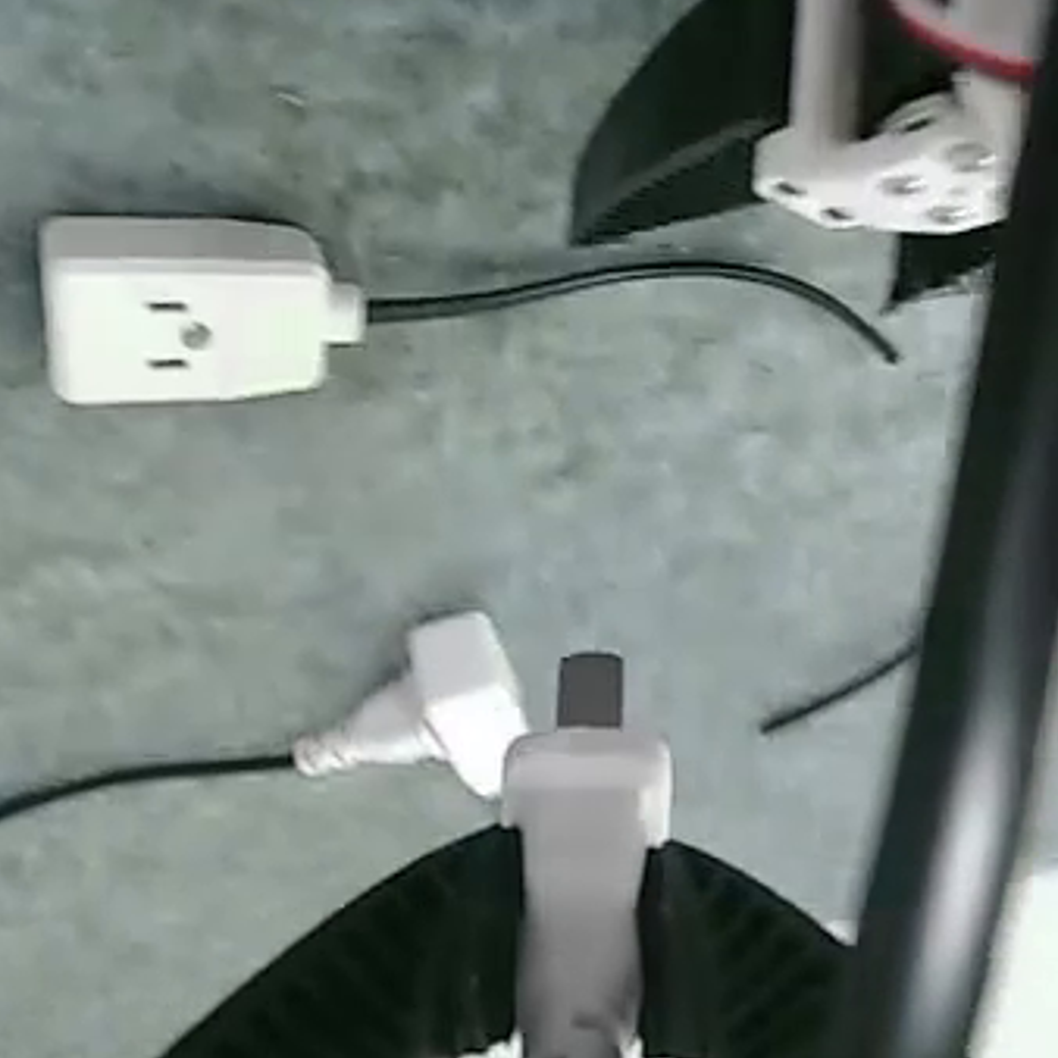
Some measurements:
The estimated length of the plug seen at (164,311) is 59 mm.
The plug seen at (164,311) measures 33 mm across.
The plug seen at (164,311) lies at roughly 259 mm from the camera.
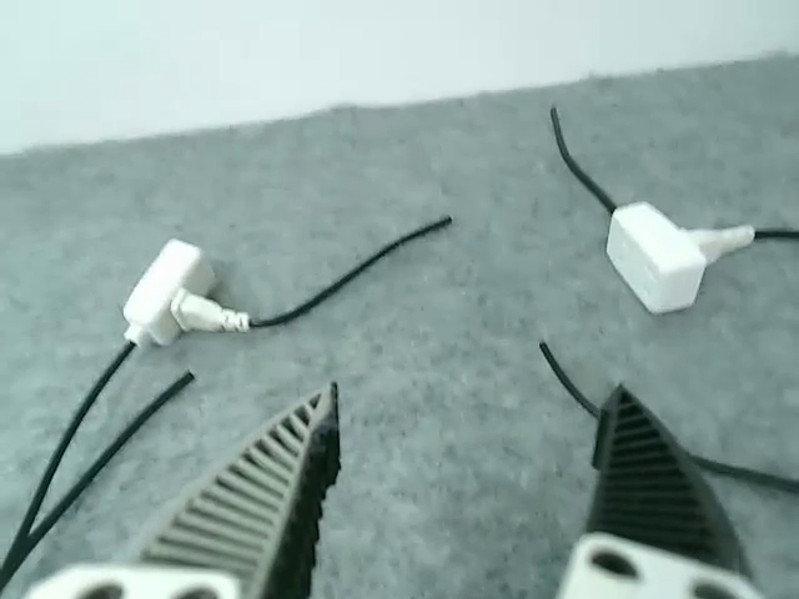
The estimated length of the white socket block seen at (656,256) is 55 mm.
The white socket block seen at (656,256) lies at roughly 244 mm from the camera.
